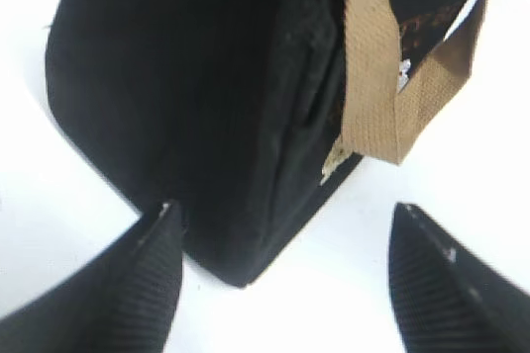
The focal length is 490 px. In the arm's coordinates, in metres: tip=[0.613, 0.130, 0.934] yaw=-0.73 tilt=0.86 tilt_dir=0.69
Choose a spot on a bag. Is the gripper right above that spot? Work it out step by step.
Bag: at (202, 84)
Going straight down, the gripper lands at: (229, 304)
Offset right in the picture ≈ -0.024 m
Offset up in the picture ≈ 0.071 m
Picture right, in the arm's axes = (cos(yaw), sin(yaw)) = (cos(-0.73), sin(-0.73)) = (0.745, -0.667)
Picture up, in the arm's axes = (-sin(yaw), cos(yaw)) = (0.667, 0.745)
Move = offset right * picture right + offset up * picture up = -0.024 * (0.745, -0.667) + 0.071 * (0.667, 0.745) = (0.029, 0.069) m
Target = tip + move = (0.613, 0.130) + (0.029, 0.069) = (0.642, 0.199) m
Length of the move = sqrt(0.029^2 + 0.069^2) = 0.075 m
Lined up (within 0.02 m)? 0.075 >= 0.02, so no
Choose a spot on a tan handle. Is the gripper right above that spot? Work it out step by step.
Tan handle: at (385, 120)
Going straight down, the gripper lands at: (229, 304)
Offset right in the picture ≈ 0.061 m
Offset up in the picture ≈ 0.072 m
Picture right, in the arm's axes = (cos(yaw), sin(yaw)) = (cos(-0.73), sin(-0.73)) = (0.745, -0.667)
Picture up, in the arm's axes = (-sin(yaw), cos(yaw)) = (0.667, 0.745)
Move = offset right * picture right + offset up * picture up = 0.061 * (0.745, -0.667) + 0.072 * (0.667, 0.745) = (0.093, 0.013) m
Target = tip + move = (0.613, 0.130) + (0.093, 0.013) = (0.706, 0.143) m
Length of the move = sqrt(0.093^2 + 0.013^2) = 0.094 m
Lined up (within 0.02 m)? 0.094 >= 0.02, so no
